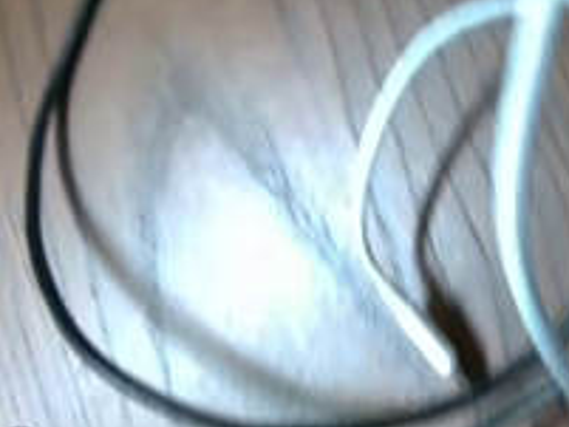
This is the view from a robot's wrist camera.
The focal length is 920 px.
the surface at column 343, row 298 range from camera: 232 mm.
the surface at column 315, row 374 z-depth: 236 mm.
closest between the surface at column 488, row 205 and the surface at column 128, row 253: The surface at column 488, row 205.
dist the surface at column 372, row 320 to the surface at column 315, row 374: 21 mm.
the surface at column 496, row 320 camera range: 215 mm.
distance from camera to the surface at column 372, row 320: 229 mm.
the surface at column 462, row 349 z distance from camera: 219 mm.
